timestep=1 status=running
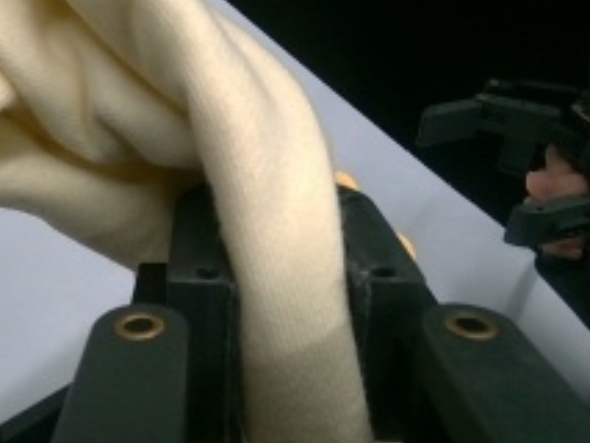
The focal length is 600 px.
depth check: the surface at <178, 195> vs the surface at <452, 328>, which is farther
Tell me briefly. The surface at <178, 195>, by depth.
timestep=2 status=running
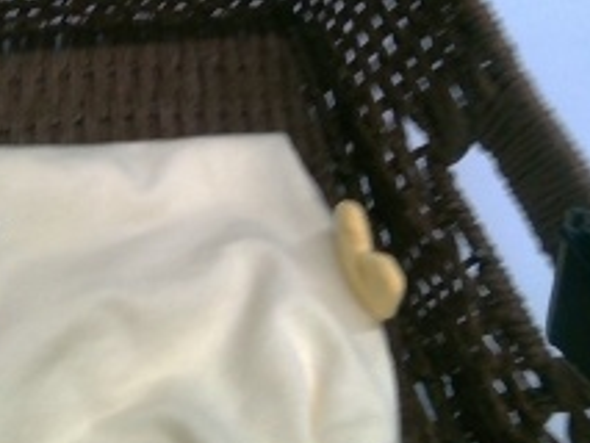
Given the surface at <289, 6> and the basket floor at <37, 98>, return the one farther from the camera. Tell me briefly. The surface at <289, 6>, by depth.
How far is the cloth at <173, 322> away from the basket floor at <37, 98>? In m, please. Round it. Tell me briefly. My estimate is 0.13 metres.
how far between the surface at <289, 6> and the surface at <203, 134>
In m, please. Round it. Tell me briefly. approx 0.10 metres
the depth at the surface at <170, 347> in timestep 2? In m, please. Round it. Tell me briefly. About 0.23 metres from the camera.
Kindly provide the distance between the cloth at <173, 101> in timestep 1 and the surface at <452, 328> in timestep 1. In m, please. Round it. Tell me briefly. The distance is about 0.05 metres.
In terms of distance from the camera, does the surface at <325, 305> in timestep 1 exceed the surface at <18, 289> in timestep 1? Nope.
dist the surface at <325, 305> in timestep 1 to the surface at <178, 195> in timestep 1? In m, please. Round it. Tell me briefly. About 0.04 metres, straight-line.
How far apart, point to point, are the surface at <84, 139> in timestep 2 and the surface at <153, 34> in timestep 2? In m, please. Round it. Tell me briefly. Best guess: 0.08 metres.
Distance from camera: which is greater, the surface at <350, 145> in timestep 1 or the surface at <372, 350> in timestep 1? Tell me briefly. The surface at <350, 145> in timestep 1 is more distant.
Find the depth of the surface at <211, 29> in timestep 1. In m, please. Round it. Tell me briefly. Maybe 0.08 metres.
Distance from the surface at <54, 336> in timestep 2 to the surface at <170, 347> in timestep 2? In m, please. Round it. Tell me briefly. approx 0.04 metres
